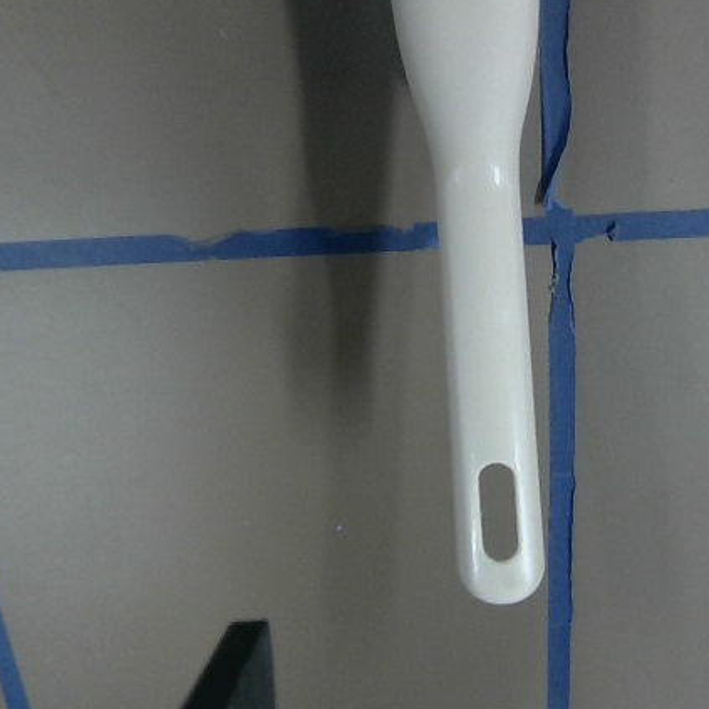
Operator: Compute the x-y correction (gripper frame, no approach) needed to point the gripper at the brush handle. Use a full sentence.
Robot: Getting the TCP in line with the brush handle takes 0.3 inches left and 5.5 inches up.
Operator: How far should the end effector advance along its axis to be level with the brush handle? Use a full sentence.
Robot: Projected onto the approach axis, the distance from the fingertips to the brush handle comes to 1.7 inches.
